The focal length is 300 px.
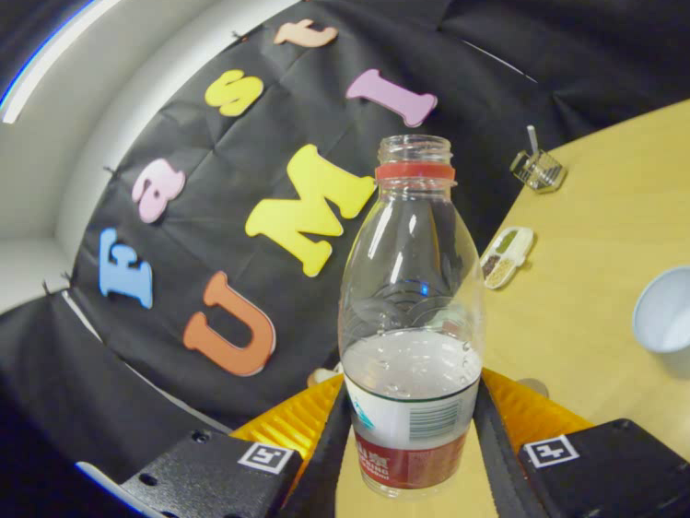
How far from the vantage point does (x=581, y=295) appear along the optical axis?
1.050 ft

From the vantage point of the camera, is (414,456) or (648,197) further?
(648,197)

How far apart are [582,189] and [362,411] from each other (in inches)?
24.95

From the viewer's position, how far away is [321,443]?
0.085 metres

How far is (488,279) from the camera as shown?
1.962 feet

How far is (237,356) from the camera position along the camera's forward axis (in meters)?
0.814

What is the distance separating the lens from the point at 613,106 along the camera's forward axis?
1.798 ft

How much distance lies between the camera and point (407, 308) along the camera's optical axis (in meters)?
0.098

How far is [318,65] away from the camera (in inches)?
33.06

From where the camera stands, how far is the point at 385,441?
0.338 feet

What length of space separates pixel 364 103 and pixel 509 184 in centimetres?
56.6

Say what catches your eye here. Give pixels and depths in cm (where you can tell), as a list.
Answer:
- small white tray (506,256): 58.3 cm
- wooden table (637,217): 26.4 cm
- white cup (682,321)
- clear plastic bottle (410,319)
- small clear holder (538,169)

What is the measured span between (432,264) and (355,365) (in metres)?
0.053

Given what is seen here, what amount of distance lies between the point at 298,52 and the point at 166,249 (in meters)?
0.929

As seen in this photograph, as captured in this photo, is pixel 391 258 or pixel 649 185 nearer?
pixel 391 258

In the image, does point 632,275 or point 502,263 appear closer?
point 632,275

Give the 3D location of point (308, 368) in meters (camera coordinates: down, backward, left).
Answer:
(0.361, -0.808, 0.120)

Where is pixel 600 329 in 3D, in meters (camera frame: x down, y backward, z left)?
(0.106, -0.251, -0.302)
